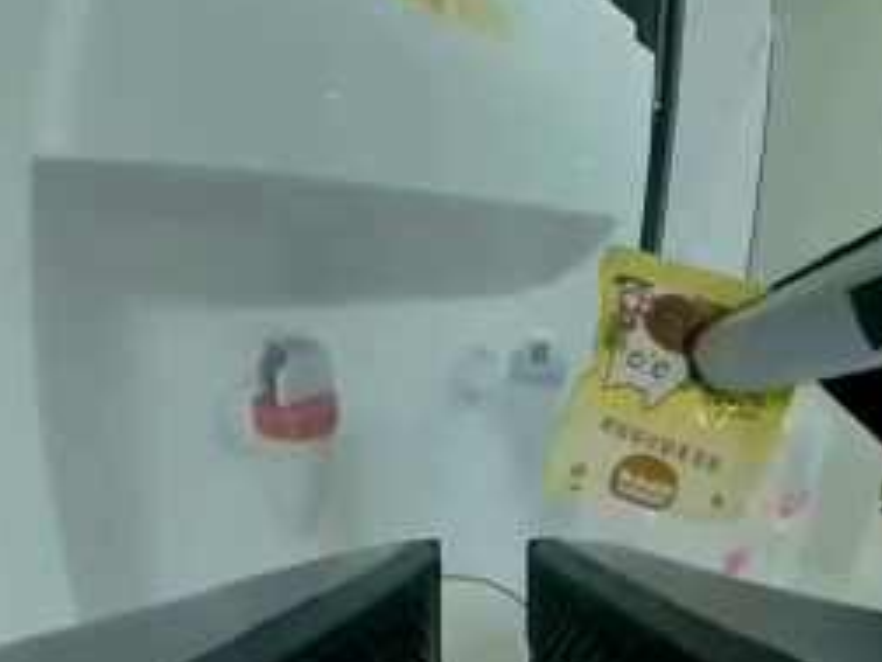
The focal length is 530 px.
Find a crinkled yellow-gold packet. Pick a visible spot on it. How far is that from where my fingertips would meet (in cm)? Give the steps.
Where the fingertips would meet: at (521, 536), depth: about 11.0 cm
Crinkled yellow-gold packet: at (645, 436), depth: about 18.1 cm
Ahead = object depth - fingertip depth = 18.1 - 11.0 = 7.1 cm
Right of the fingertips: about 4.9 cm
Down from the fingertips: about -0.3 cm
Total distance = sqrt(ahead^2 + right^2 + down^2) = sqrt(7.1^2 + 4.9^2 + (-0.3)^2) = 8.6 cm
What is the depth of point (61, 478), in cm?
12.9
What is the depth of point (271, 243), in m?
0.172
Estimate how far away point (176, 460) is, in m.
0.169
